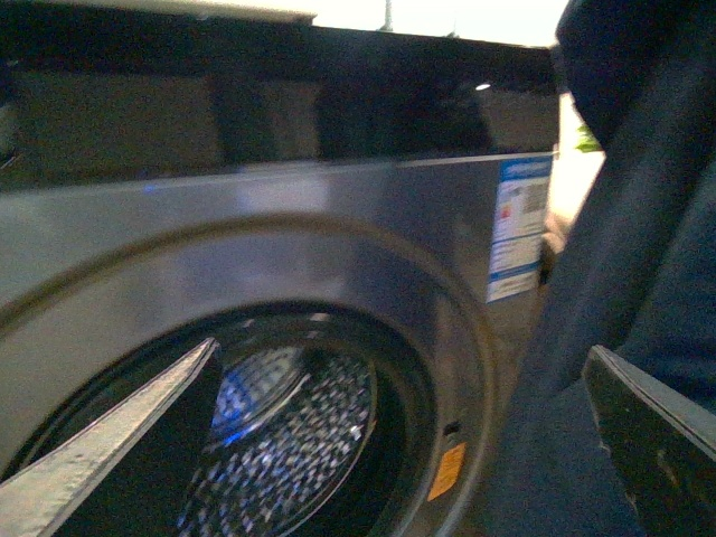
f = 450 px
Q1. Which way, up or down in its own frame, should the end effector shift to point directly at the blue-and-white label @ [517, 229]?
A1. down

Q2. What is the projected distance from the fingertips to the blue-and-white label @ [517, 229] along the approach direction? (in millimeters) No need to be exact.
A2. 282

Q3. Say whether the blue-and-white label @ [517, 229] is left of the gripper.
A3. no

